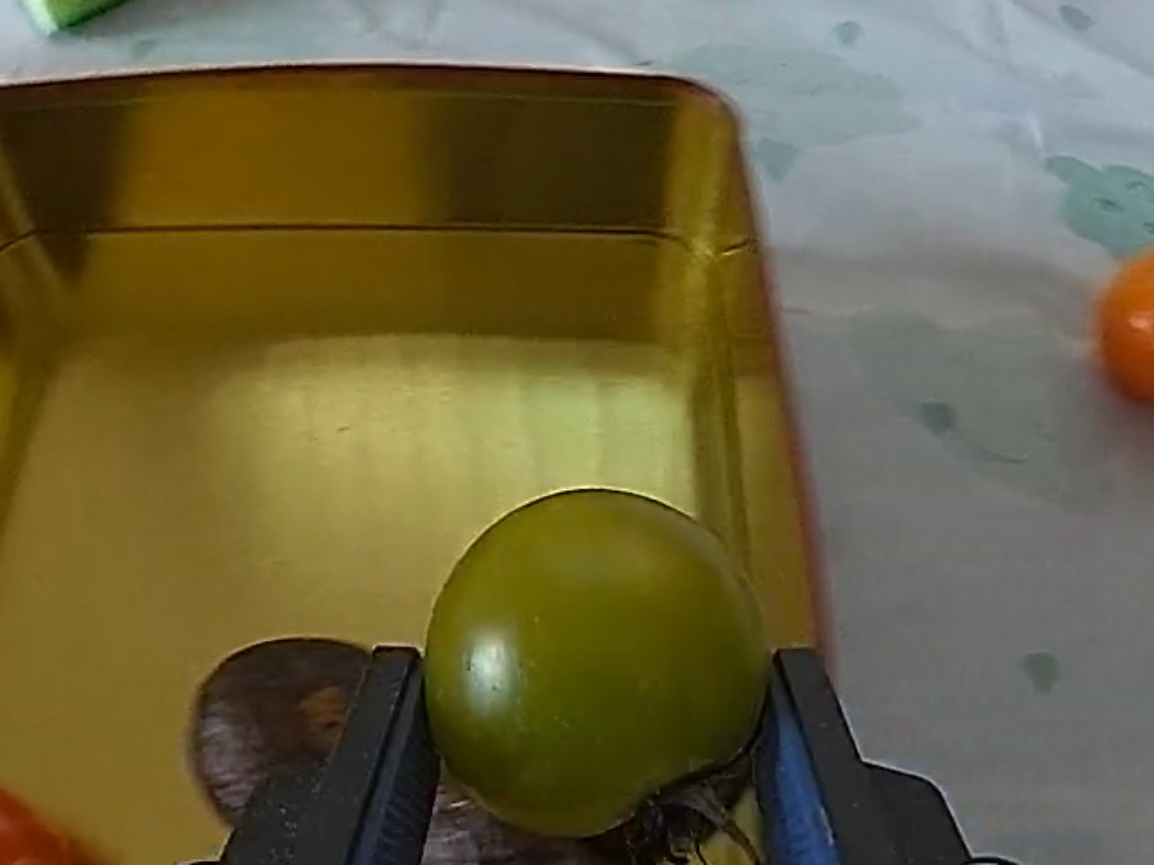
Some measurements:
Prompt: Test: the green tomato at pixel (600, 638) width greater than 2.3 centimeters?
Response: yes

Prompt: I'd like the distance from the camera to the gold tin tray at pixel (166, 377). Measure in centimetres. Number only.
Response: 22.8

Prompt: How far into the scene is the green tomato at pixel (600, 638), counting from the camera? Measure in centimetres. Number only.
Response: 10.4

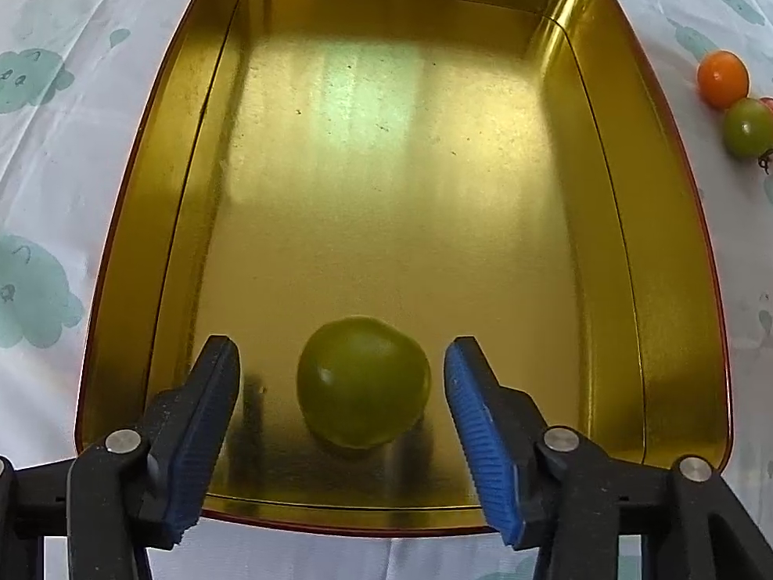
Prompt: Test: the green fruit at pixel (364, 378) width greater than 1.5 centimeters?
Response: yes

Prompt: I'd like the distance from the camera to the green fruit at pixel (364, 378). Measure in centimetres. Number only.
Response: 11.7

